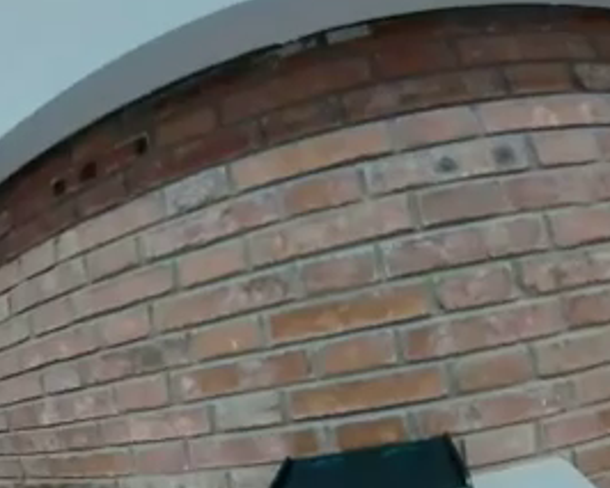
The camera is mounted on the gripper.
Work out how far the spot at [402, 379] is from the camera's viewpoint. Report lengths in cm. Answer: 44.3
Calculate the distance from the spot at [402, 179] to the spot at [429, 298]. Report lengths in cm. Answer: 17.0
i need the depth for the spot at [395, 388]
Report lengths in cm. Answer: 44.2
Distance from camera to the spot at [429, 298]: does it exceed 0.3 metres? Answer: Yes
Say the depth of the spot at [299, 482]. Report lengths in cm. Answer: 37.8
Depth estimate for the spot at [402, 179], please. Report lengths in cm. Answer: 48.9
